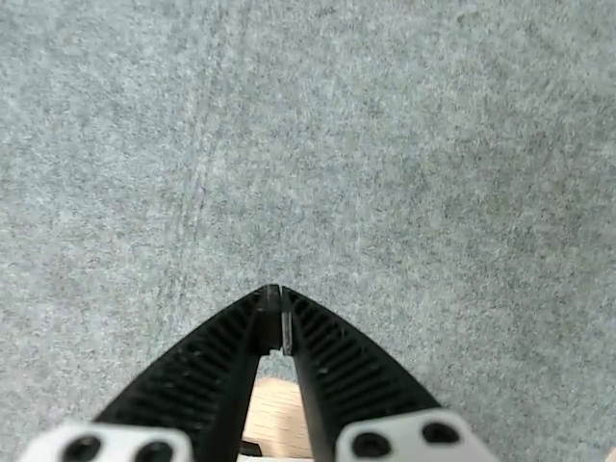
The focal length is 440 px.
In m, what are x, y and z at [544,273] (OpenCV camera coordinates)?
(0.143, 0.028, 0.255)

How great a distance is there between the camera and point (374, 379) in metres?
0.092

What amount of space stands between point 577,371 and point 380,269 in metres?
0.131

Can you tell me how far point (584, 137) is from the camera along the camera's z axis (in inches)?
9.77

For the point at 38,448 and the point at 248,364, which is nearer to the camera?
the point at 38,448

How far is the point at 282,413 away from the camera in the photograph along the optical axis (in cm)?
26.3

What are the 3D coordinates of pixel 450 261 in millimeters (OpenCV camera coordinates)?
(90, 20, 255)

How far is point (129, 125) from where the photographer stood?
0.253 meters

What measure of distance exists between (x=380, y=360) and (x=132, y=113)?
8.40 inches

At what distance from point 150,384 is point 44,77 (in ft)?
0.755

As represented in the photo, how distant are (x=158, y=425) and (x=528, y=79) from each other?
257 mm

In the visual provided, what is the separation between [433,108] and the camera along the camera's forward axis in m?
0.249

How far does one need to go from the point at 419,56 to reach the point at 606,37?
10.6 cm

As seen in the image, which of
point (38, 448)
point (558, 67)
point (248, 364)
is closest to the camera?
point (38, 448)

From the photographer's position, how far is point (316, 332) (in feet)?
0.361

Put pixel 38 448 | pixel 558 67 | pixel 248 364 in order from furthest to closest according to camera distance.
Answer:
pixel 558 67, pixel 248 364, pixel 38 448

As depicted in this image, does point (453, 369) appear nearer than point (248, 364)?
No

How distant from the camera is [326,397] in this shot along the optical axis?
8.8 cm

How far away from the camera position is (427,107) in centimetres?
24.9

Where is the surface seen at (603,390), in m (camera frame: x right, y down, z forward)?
(0.183, 0.097, 0.259)

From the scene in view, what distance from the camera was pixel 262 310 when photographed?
12.0 cm

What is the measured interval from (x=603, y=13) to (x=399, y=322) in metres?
0.209

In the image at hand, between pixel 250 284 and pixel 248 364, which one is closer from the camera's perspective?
pixel 248 364
